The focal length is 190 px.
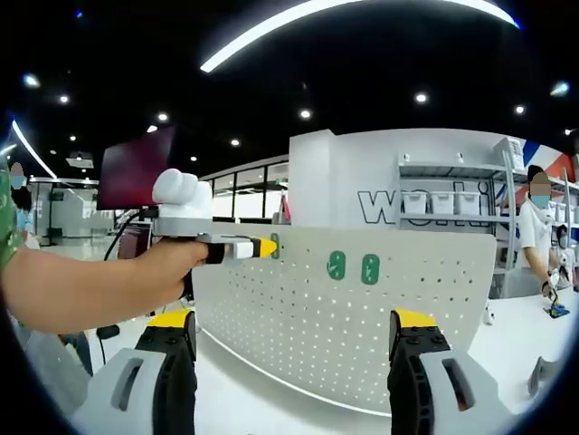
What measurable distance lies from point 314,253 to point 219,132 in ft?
14.068

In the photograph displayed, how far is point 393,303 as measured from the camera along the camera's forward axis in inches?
8.95

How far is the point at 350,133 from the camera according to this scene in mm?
2665

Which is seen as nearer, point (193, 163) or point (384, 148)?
point (384, 148)

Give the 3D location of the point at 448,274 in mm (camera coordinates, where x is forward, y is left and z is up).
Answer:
(185, -207, -66)

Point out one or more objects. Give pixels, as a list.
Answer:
- white tabletop [270,409]

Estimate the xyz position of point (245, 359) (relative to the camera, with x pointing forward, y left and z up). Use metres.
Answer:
(0.409, 0.125, -0.360)

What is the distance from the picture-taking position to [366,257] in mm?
253

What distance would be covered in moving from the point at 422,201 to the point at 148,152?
7.383 ft

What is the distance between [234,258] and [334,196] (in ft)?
8.587

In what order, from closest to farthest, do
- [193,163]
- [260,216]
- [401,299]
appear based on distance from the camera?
1. [401,299]
2. [260,216]
3. [193,163]

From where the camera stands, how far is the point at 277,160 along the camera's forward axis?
4.022 m

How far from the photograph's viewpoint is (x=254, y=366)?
38.9cm

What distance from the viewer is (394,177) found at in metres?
2.312

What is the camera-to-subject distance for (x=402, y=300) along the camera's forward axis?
22.1 centimetres

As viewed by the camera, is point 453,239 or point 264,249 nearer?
point 453,239

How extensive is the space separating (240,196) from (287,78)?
3095mm

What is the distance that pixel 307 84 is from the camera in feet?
7.458
